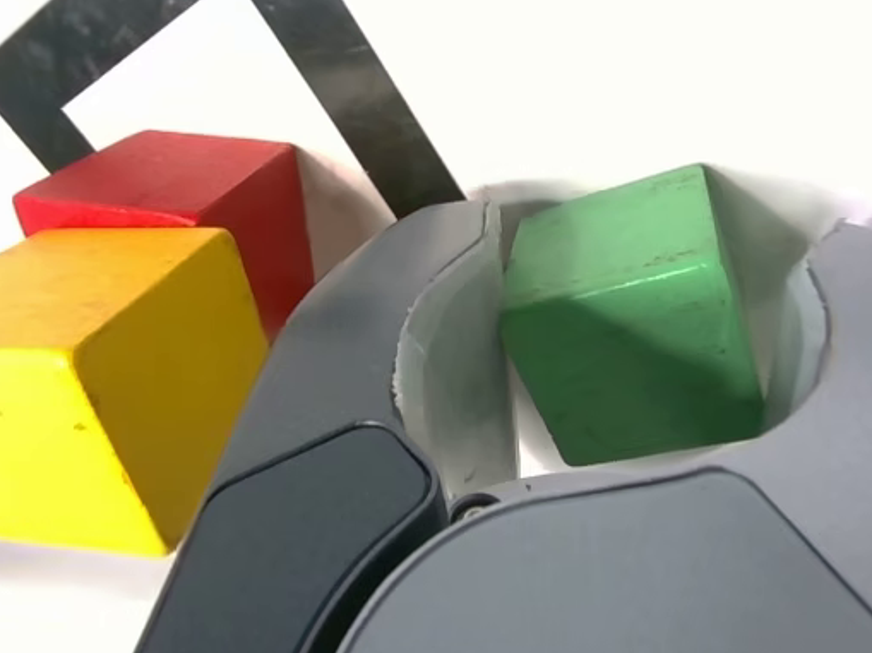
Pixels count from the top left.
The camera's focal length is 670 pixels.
Prompt: How wide is the green cube at x=634, y=316, so I know how far to open the claw?
Response: 39 millimetres

Prompt: Please tell me the depth of the green cube at x=634, y=316 as seen from the camera.
Response: 109 millimetres

